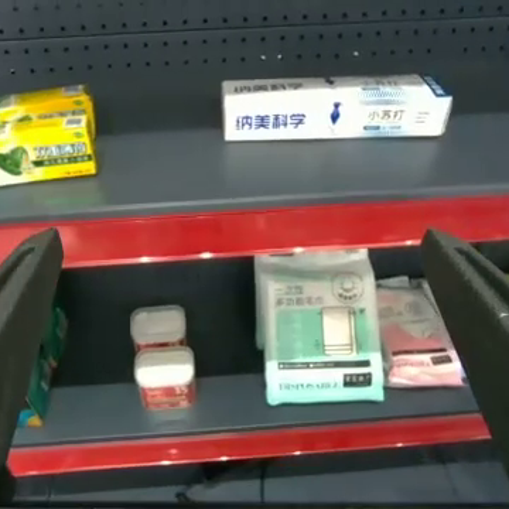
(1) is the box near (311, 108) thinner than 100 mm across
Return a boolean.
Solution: true
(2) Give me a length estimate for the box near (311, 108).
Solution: 213 mm
